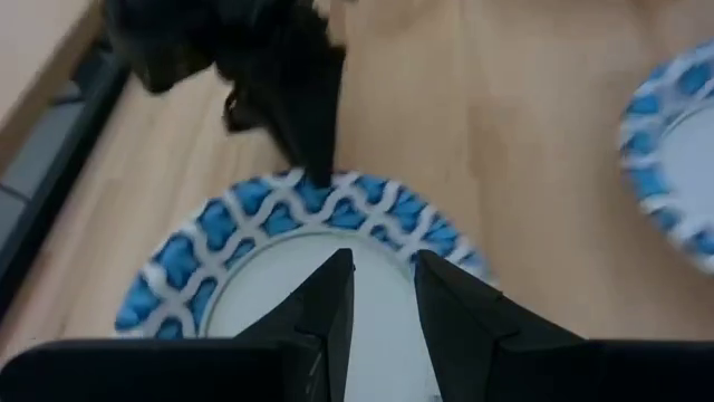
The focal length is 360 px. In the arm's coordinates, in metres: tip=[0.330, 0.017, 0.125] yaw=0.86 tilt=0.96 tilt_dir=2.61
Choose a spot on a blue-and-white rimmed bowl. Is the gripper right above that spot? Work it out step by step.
Blue-and-white rimmed bowl: pixel (667, 121)
Spot straight below the gripper: (431, 352)
Error right in the image ≈ 0.161 m
Error up in the image ≈ 0.118 m
Image right, in the arm's axes = (cos(yaw), sin(yaw)) = (cos(0.86), sin(0.86)) = (0.652, 0.758)
Image up, in the arm's axes = (-sin(yaw), cos(yaw)) = (-0.758, 0.652)
Move = error right · image right + error up · image up = 0.161 · (0.652, 0.758) + 0.118 · (-0.758, 0.652) = (0.016, 0.199) m
Goal = tip + move = (0.330, 0.017) + (0.016, 0.199) = (0.346, 0.216) m
Distance to move = √(0.016² + 0.199²) = 0.200 m
Lined up (within 0.02 m)? 0.200 ≥ 0.02, so no
